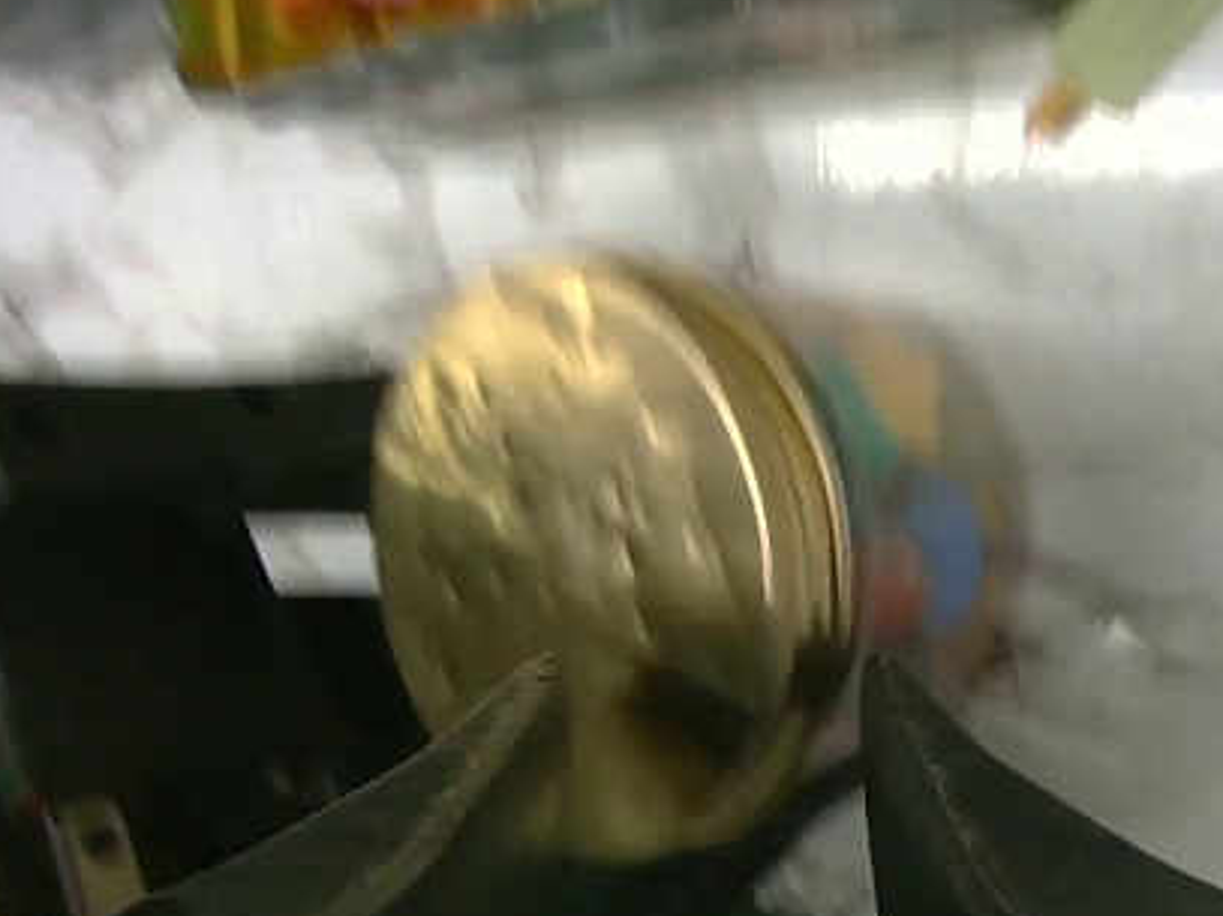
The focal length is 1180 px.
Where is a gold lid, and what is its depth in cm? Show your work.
Pixel: (611, 497)
Edge pixels: (581, 259), (647, 853)
Apparent span = √((647 - 581)² + (853 - 259)²) = 598 px
True span ≈ 7.8 cm
Depth = focal length · true span / apparent span = 1180 · 7.8 / 598 = 15.4 cm
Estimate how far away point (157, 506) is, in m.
0.18
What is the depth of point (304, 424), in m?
0.19
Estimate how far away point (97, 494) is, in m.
0.17
